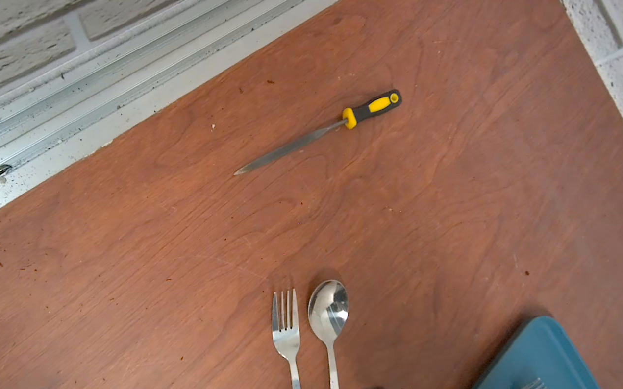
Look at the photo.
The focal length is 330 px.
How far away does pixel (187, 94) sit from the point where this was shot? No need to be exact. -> approximately 27 centimeters
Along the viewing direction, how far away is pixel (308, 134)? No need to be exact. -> approximately 30 centimeters
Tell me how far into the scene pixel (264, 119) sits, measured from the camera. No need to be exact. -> approximately 29 centimeters
